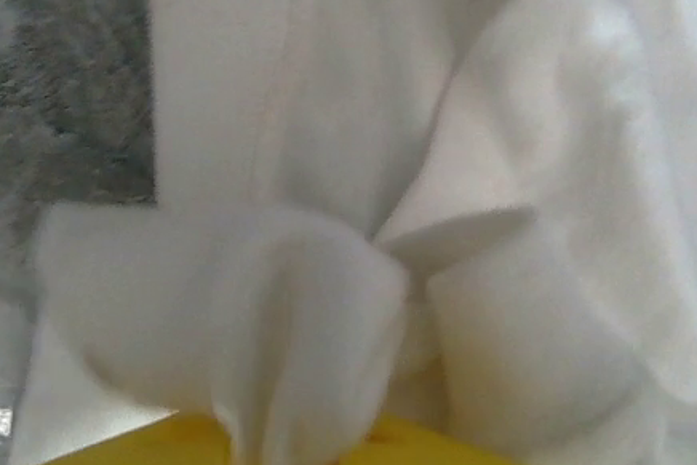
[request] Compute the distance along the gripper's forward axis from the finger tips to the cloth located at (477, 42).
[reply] Roughly 4.5 cm.
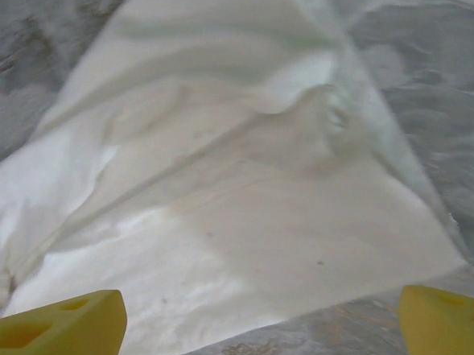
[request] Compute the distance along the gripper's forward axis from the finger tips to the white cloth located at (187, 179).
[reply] Roughly 11.7 cm.
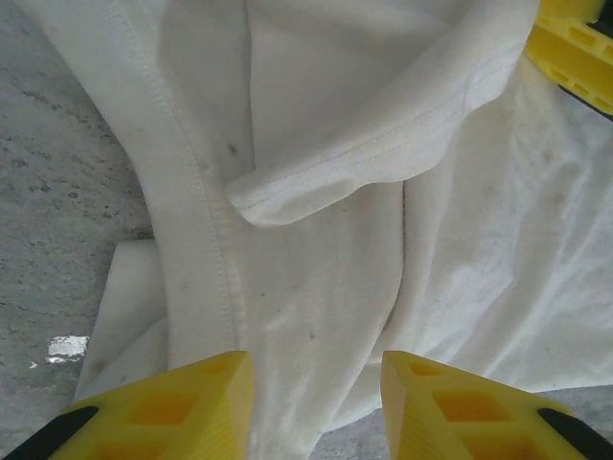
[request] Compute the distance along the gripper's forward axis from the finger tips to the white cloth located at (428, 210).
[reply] Roughly 8.2 cm.
